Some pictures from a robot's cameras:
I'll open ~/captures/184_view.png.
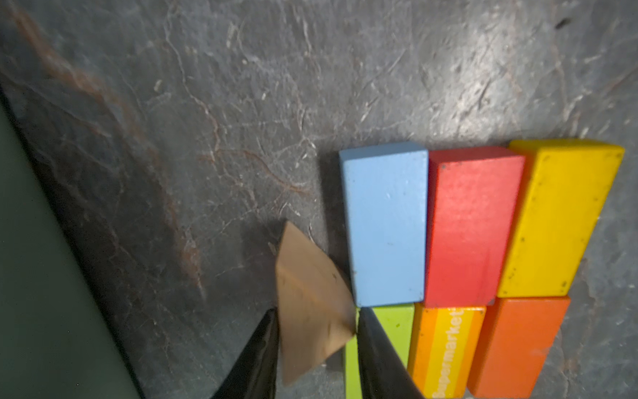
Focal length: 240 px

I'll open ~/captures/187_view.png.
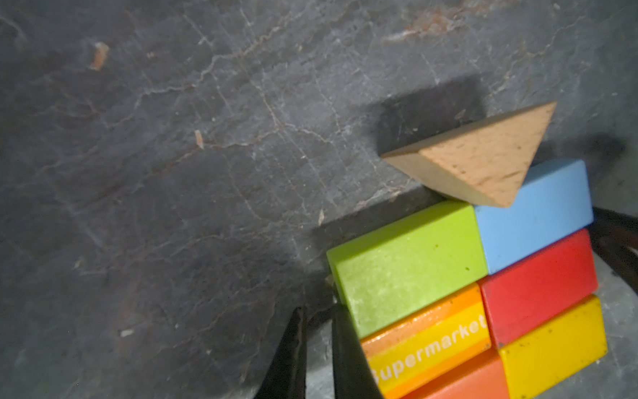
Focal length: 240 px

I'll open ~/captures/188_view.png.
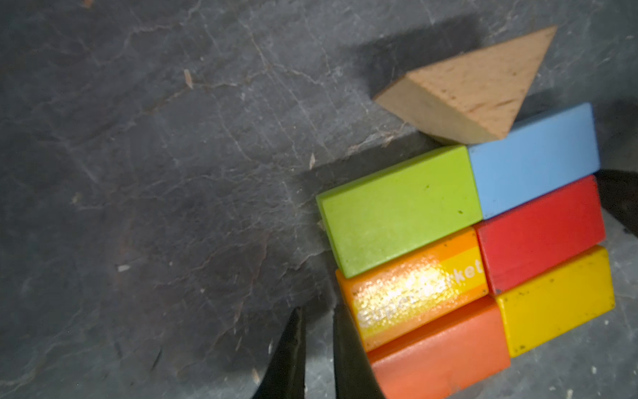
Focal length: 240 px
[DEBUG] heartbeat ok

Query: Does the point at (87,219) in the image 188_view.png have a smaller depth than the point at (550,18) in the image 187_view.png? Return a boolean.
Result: true
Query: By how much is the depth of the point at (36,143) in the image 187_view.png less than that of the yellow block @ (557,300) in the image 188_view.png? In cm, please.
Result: 3 centimeters
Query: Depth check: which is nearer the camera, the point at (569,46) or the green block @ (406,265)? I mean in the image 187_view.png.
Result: the green block @ (406,265)
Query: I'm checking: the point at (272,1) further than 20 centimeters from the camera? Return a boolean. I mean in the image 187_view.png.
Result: false
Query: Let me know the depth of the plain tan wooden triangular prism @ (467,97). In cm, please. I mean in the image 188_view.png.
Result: 8 centimeters
